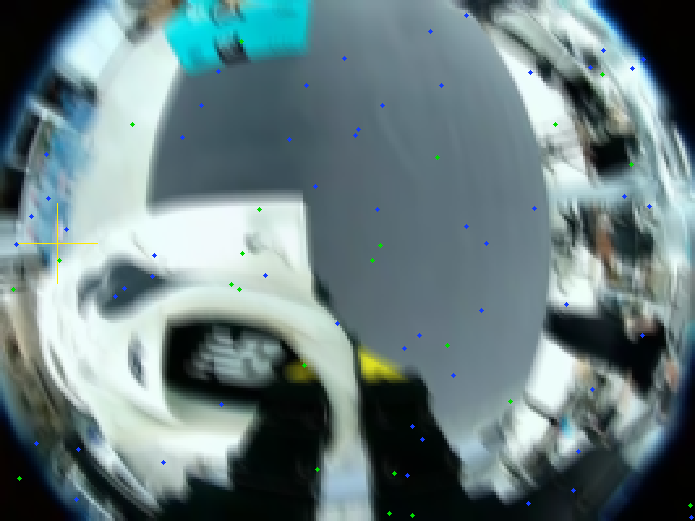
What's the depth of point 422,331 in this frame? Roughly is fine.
That's 41 cm.
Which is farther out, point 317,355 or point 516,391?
I think point 516,391.
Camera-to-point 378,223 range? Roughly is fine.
Depth: 38 cm.
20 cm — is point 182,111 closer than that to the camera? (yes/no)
no
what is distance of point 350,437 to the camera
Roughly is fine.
About 8 cm.
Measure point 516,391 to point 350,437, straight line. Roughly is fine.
About 75 cm apart.
